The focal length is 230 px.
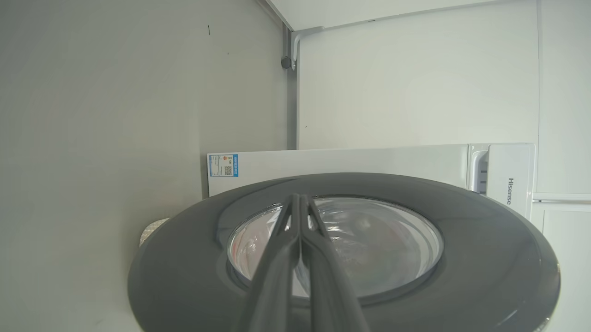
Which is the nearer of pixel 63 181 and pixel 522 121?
pixel 63 181

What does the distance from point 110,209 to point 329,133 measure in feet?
3.084

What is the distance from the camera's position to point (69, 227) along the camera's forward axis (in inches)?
14.10

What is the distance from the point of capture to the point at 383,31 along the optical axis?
1.020 meters

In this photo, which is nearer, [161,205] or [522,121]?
[161,205]

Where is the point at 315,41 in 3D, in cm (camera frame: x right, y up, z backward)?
(9.5, 69.8, -114.7)

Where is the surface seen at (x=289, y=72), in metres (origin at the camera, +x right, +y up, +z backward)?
(-0.041, 0.571, -1.220)

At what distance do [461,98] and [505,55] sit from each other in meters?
0.211

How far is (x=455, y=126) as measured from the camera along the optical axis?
910 mm

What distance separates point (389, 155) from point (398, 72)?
27.75 inches

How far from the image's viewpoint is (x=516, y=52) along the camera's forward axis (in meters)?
0.808

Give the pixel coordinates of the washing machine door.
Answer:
[184,267]

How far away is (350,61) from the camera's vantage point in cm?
108.6

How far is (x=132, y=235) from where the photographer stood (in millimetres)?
462

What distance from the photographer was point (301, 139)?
1206mm

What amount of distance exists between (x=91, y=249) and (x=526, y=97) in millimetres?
1381

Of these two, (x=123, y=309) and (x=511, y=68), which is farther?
(x=511, y=68)

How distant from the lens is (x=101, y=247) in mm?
407
